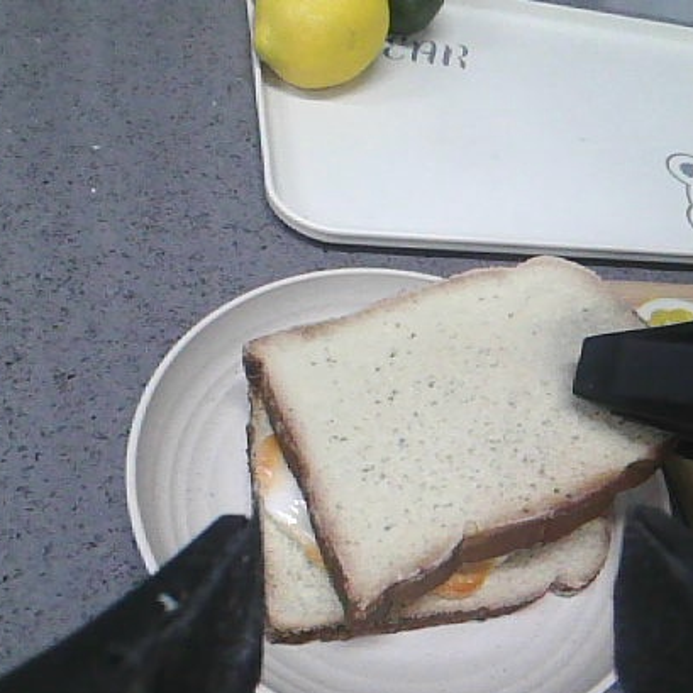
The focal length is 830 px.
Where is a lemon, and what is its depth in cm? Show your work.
Location: (317, 43)
Opposite edges: (255, 44), (382, 44)
Size in pixels = 382 − 255 = 127 px
Physical size ≈ 7.0 cm
Distance from the camera = focal length × physical size ÷ size in pixels = 830 × 7.0 ÷ 127 = 45.7 cm
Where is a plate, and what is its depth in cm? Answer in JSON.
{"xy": [490, 681], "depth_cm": 27.7}
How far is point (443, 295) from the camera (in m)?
0.318
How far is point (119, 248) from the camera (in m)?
0.369
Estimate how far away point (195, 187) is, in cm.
40.8
